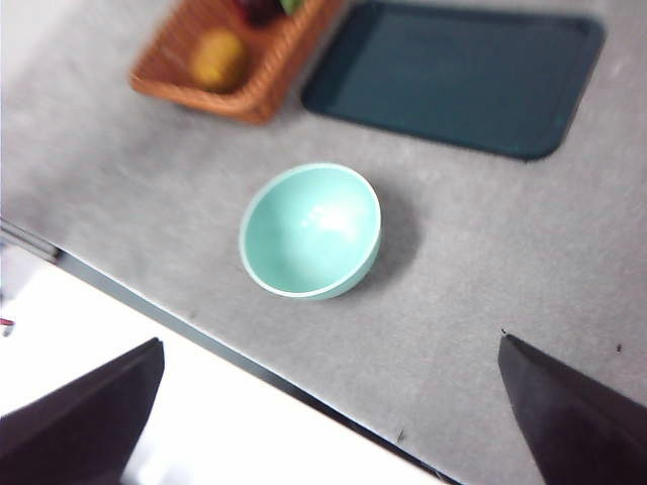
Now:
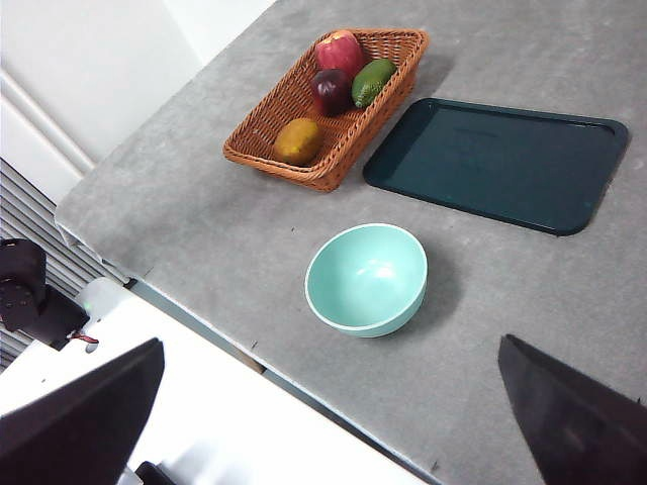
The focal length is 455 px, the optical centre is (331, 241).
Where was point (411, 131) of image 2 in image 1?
[354, 43]
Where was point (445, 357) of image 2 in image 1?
[406, 312]
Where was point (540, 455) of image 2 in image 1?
on the gripper
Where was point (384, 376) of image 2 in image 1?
[341, 339]
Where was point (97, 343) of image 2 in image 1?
[12, 324]
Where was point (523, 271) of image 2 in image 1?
[488, 206]
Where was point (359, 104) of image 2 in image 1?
[289, 11]
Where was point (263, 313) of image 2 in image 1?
[200, 277]
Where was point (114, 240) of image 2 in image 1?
[21, 201]
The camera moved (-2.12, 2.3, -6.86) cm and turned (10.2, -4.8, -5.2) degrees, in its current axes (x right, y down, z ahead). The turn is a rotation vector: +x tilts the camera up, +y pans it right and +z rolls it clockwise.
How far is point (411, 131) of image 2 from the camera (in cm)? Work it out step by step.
Match in image 1: (354, 43)
Lens distortion: small
With the camera's turn undone = (354, 43) rotated by (-10.2, 4.8, 5.2) degrees = (404, 136)
Shift in x = 404 - 411 = -7 px, too small to triangulate
Depth by eye ≈ 60.7 cm
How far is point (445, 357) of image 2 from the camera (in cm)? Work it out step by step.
Match in image 1: (406, 312)
Lens distortion: small
With the camera's turn undone = (406, 312) rotated by (-10.2, 4.8, 5.2) degrees = (439, 409)
Shift in y = 409 - 357 = 52 px
Pixels from centre = 409 - 241 = 168 px
Depth = (focal length · move down - pixels from centre · move ahead) / shift = (455 · 2.3 - 168 · (-6.86)) / 52 = (1046.5 - (-1152.48)) / 52 = 2198.98 / 52 = 42.3 cm
